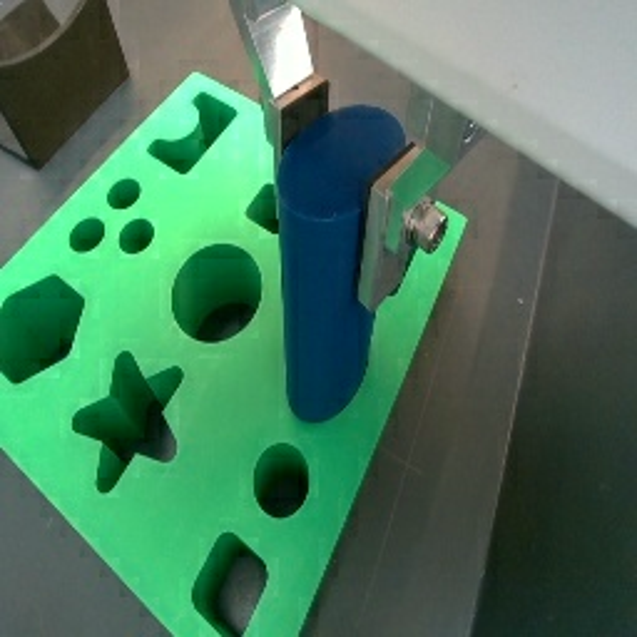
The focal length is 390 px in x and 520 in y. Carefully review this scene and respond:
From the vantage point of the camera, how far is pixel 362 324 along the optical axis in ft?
0.505

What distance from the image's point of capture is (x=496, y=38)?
6.2cm

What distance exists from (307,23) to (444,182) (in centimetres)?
22.1

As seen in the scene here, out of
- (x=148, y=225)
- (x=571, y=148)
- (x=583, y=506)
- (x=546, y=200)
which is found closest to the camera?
(x=571, y=148)

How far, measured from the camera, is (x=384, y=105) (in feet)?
1.220

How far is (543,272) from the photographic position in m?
0.291

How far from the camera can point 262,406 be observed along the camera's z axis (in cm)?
19.9

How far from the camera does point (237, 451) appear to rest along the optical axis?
0.190 meters

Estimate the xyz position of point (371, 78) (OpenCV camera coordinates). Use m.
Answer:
(0.061, -0.183, 0.389)

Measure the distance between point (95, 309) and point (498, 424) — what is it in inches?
9.83

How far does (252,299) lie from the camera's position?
0.885ft

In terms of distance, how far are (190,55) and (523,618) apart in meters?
0.448

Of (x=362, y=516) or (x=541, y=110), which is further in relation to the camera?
(x=362, y=516)

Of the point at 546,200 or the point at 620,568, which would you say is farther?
the point at 546,200

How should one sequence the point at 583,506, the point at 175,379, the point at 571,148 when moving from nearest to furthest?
the point at 571,148
the point at 583,506
the point at 175,379

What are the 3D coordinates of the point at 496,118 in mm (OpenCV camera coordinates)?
(32, -26, 67)

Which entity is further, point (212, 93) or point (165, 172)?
point (212, 93)

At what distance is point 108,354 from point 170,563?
0.300 feet

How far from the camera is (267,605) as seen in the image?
0.163 m

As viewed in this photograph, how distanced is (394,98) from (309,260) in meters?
0.303

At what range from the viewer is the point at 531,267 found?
0.295 meters

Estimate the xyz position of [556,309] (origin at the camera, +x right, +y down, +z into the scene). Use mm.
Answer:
(163, -6, 257)

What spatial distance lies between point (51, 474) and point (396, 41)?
203mm
